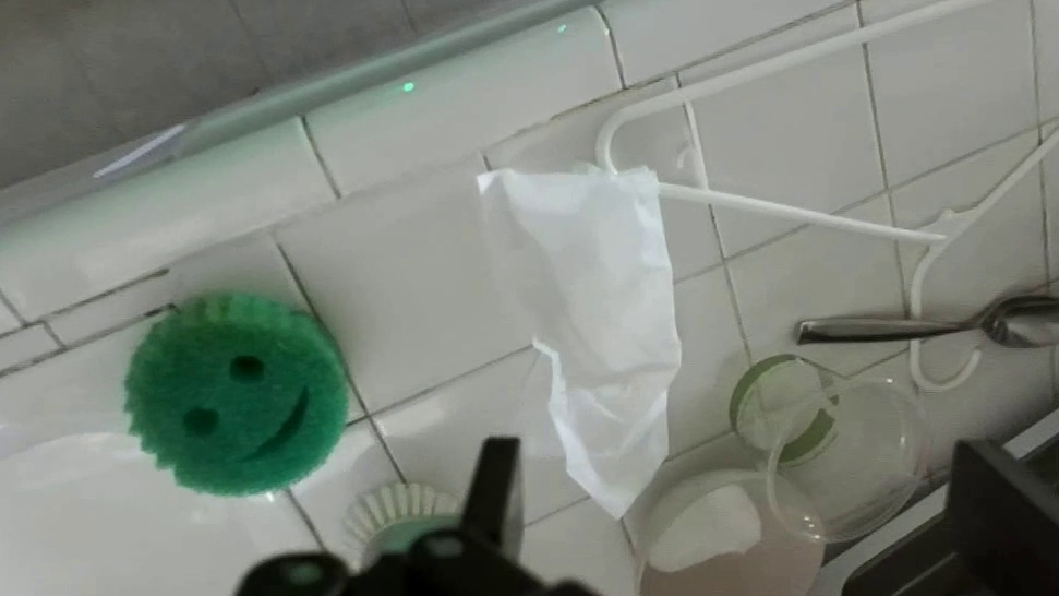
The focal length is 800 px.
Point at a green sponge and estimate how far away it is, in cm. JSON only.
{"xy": [232, 382], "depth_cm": 37.4}
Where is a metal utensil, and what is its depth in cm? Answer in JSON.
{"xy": [1027, 322], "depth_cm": 52.7}
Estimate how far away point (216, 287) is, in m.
0.39
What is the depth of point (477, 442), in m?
0.47
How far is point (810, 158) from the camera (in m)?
0.46
